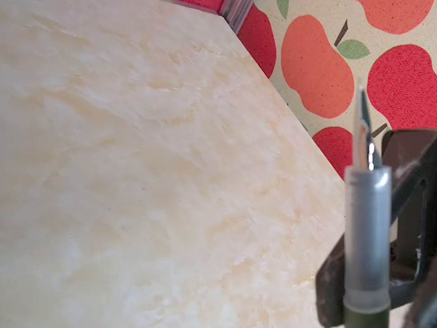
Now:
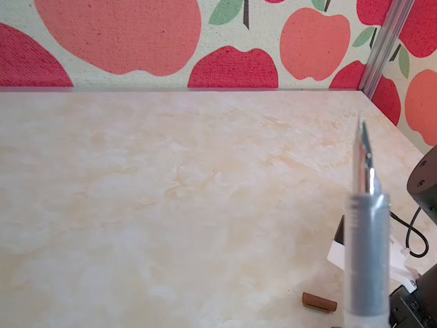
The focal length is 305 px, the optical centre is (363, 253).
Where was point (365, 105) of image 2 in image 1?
[226, 40]
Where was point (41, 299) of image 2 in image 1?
out of view
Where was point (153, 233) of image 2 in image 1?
out of view
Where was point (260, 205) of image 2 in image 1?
[8, 180]
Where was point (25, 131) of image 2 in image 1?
out of view
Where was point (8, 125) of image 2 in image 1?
out of view
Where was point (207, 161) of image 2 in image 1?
out of view
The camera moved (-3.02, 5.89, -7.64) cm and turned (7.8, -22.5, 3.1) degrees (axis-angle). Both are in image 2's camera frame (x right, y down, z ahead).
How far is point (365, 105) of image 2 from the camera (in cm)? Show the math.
Match in image 1: (226, 40)
Lens distortion: small, but non-square pixels can throw off triangulation
Depth by eye ~ 74.3 cm
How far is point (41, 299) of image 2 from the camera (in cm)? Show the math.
Match in image 1: out of view, so can't triangulate
Depth by eye ~ 25.2 cm
